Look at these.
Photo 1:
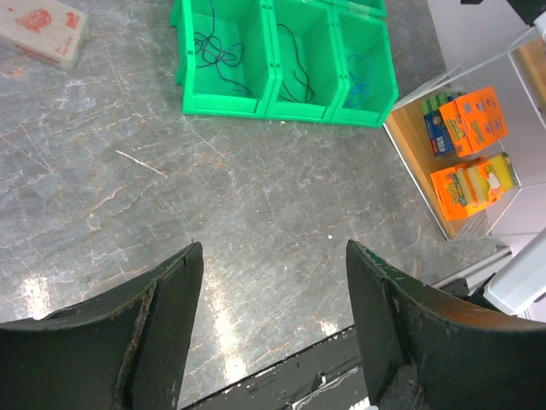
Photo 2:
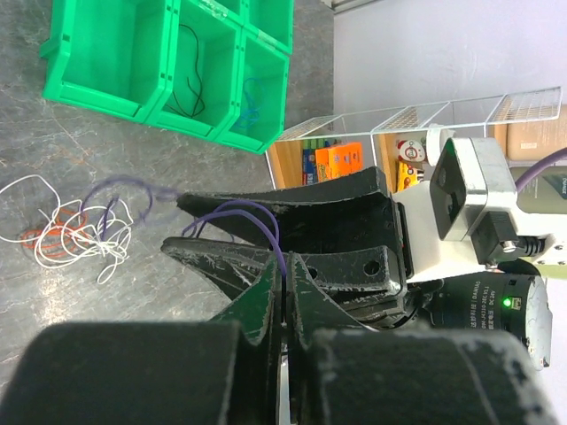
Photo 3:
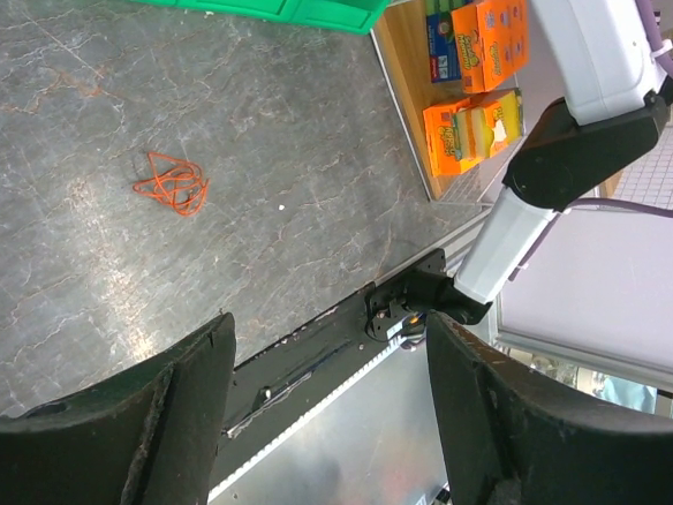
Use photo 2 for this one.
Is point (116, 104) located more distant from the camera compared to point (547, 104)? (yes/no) no
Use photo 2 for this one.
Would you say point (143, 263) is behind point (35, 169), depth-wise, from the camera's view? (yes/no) yes
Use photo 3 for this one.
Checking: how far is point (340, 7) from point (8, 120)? Roughly 0.328 m in a straight line.
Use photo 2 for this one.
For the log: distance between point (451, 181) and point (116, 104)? Estimated: 0.424 m.
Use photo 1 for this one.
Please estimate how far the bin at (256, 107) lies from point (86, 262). Best guess: 0.299 m.
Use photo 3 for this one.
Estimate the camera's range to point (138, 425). About 0.074 m.
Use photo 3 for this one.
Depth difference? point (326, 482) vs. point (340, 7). Estimated 0.153 m.
